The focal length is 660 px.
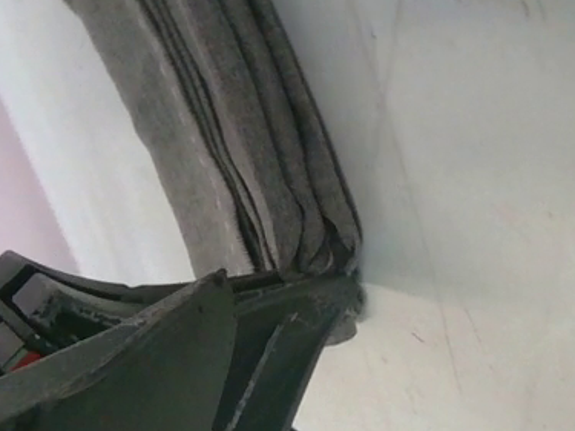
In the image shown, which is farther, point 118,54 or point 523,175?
point 118,54

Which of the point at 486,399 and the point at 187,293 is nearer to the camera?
the point at 187,293

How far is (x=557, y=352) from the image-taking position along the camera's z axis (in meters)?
0.187

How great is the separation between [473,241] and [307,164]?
3.09 inches

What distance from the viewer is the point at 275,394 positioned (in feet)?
0.809

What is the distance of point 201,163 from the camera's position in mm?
324

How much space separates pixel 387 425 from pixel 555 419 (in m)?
0.118

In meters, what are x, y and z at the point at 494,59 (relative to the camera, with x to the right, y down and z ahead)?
(0.053, -0.040, 0.163)

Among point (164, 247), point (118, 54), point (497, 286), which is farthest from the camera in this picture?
point (164, 247)

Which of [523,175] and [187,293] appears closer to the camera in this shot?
[187,293]

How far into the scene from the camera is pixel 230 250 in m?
0.337

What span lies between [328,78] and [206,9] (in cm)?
5.1

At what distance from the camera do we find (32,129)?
2.222 feet

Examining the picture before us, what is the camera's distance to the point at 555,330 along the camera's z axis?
7.25 inches

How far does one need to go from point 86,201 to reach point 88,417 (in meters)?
0.552

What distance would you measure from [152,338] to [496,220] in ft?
0.373

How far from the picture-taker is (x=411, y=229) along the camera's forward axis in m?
0.225

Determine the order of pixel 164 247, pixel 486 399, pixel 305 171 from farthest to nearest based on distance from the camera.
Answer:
pixel 164 247 → pixel 305 171 → pixel 486 399

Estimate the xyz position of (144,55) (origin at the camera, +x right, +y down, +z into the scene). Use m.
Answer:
(-0.067, -0.078, 0.340)

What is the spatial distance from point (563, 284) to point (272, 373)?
115 millimetres

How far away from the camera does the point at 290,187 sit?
0.257m

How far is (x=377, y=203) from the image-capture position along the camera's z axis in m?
0.236

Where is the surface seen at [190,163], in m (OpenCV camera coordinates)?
(-0.045, -0.026, 0.341)
